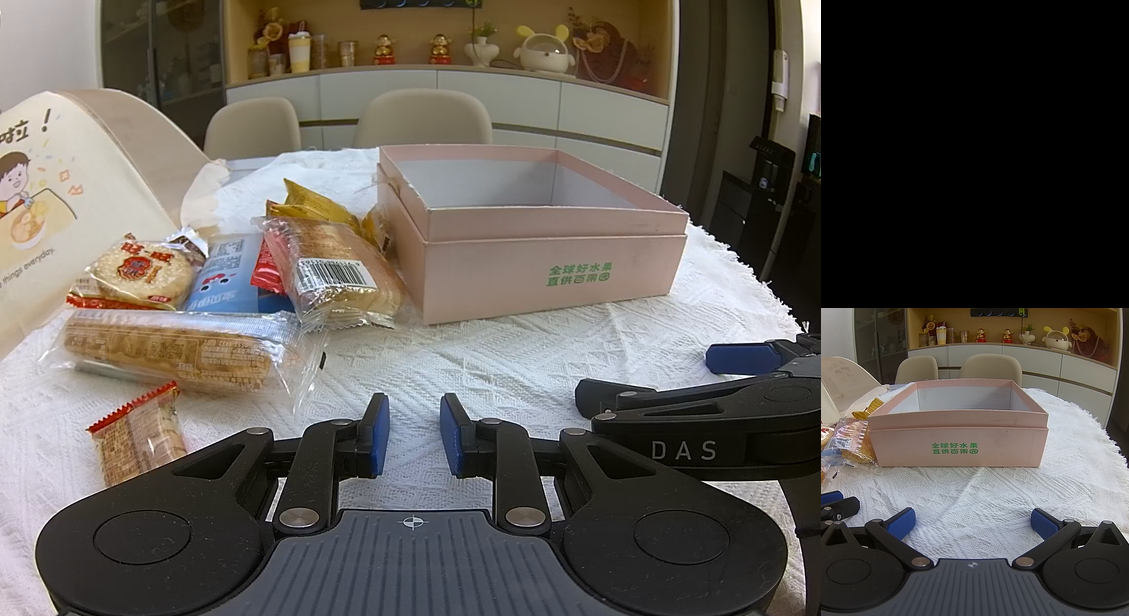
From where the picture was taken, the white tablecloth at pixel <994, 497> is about 16.8 cm away.
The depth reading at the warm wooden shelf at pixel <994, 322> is 113.5 cm.
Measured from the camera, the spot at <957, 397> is 34.9 cm away.
